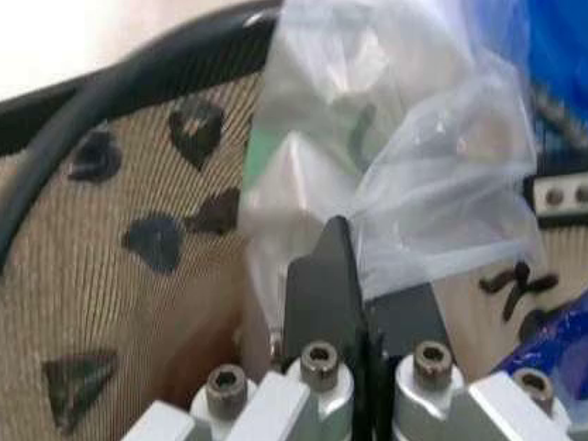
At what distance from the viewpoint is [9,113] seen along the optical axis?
0.48 meters

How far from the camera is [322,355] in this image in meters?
0.09

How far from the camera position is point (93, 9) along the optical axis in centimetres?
45.3

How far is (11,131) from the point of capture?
19.36 inches

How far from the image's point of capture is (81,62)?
1.582 feet
